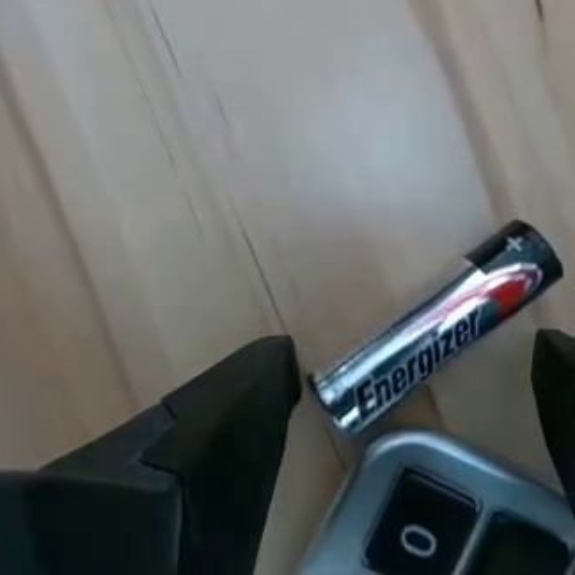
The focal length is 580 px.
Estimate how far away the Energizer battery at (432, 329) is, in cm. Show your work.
Real size ~ 5.0 cm
Endpoints: (327, 410), (547, 241)
Size in the image = sqrt((547 - 327)**2 + (410 - 241)**2) = 277 px
Distance = focal length * real size / size in the image = 580 * 5.0 / 277 = 10.5 cm
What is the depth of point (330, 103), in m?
0.109
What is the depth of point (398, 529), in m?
0.097
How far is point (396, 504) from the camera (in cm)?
9.7
